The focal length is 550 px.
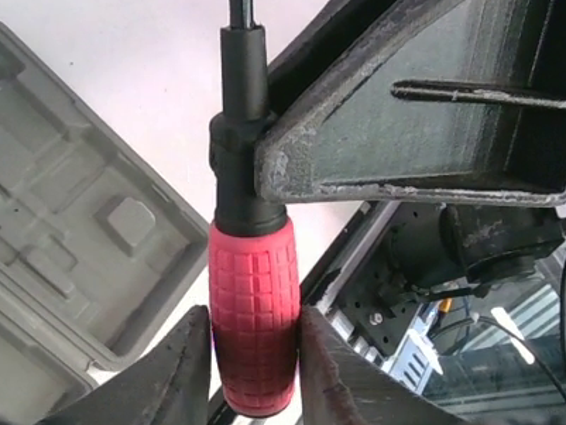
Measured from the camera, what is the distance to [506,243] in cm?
40.4

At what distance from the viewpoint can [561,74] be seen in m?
0.134

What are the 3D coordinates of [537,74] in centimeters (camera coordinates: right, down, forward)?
(6.2, -3.3, 13.8)

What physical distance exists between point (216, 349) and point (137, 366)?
1.42 inches

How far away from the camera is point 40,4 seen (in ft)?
1.253

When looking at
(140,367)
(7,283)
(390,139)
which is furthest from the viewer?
(7,283)

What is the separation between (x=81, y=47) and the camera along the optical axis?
39.0 cm

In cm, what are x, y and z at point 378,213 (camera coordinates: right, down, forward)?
(9.0, 0.2, 52.3)

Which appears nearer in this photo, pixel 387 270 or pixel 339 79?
pixel 339 79

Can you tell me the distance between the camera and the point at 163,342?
114 millimetres

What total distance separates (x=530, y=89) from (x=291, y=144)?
0.220 feet

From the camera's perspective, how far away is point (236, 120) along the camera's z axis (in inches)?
4.48

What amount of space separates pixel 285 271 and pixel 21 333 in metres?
0.214

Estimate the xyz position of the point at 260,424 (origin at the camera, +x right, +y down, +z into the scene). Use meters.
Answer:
(-0.015, 0.146, 0.368)

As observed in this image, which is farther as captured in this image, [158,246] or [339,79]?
[158,246]

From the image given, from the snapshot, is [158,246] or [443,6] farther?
[158,246]

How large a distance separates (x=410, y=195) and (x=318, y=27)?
0.143 ft

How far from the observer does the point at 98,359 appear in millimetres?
296

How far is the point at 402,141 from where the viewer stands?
125mm

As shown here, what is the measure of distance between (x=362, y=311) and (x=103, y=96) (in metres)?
0.263

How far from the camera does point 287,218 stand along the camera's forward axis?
125mm

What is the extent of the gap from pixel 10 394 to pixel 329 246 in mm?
283

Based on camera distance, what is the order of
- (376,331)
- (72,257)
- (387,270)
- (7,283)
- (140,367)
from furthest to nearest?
(387,270) > (376,331) > (72,257) > (7,283) > (140,367)
